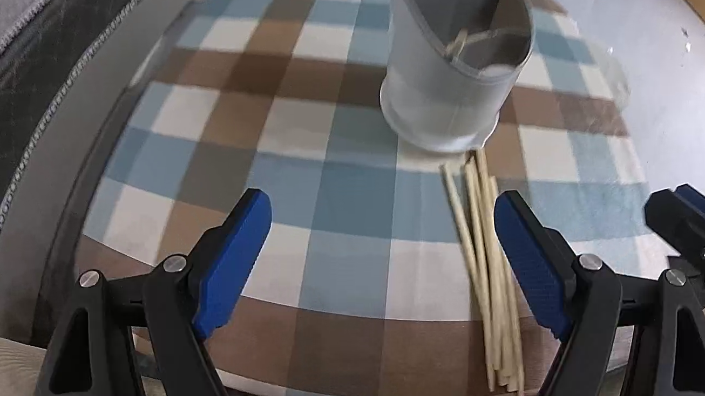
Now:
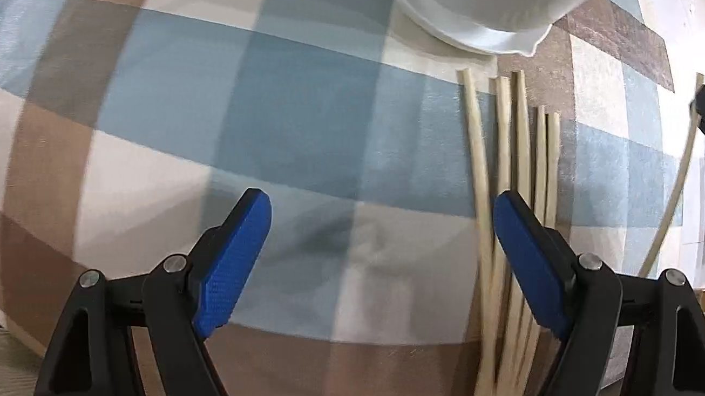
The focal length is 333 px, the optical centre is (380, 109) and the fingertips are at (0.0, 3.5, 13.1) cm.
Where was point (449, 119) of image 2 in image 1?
[438, 193]
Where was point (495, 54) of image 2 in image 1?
[462, 151]
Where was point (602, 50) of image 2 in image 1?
[548, 127]
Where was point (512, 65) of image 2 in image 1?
[474, 154]
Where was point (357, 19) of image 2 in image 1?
[380, 148]
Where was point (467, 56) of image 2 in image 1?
[445, 156]
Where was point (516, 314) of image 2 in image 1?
[505, 302]
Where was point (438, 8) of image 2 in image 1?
[422, 133]
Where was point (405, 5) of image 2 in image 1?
[403, 135]
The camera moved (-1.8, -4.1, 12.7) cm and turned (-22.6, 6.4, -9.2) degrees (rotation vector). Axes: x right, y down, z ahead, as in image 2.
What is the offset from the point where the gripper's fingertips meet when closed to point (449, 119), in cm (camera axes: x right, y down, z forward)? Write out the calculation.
Same point in image 1: (438, 193)
Lens distortion: small
Corrected for the turn = (438, 193) rotated by (22.6, -6.4, 9.2) degrees = (396, 65)
Disparity in y = 65 - 119 = -54 px
Pixels from centre = 65 - 109 = -44 px
Depth = (focal length * move down - pixels from centre * move ahead) / disparity = (333 * (-4.1) - (-44) * 12.7) / (-54) = (-1365.3 - (-558.8)) / (-54) = -806.5 / (-54) = 14.9 cm
Right of the camera = (x - centre x) * depth / focal length = (449 - 380) * 14.9 / 333 = 3.1 cm
Down from the camera = (y - centre y) * depth / focal length = (119 - 109) * 14.9 / 333 = 0.4 cm
Offset = (right, down, depth) - fingertips = (3.1, 0.4, 14.9) - (0.0, 3.5, 13.1) = (3.1, -3.1, 1.8) cm
Would closing now pinch that exact spot? no
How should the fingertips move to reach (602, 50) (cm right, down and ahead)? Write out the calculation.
Same point in image 1: (548, 127)
Lens distortion: too large to triangulate
Estimated depth: about 20.7 cm
Right of the camera: about 16.7 cm
Down from the camera: about -4.4 cm
Offset = (right, down, depth) - fingertips = (16.7, -4.4, 20.7) - (0.0, 3.5, 13.1) = (16.7, -7.9, 7.6) cm
Would closing now pinch that exact spot? no
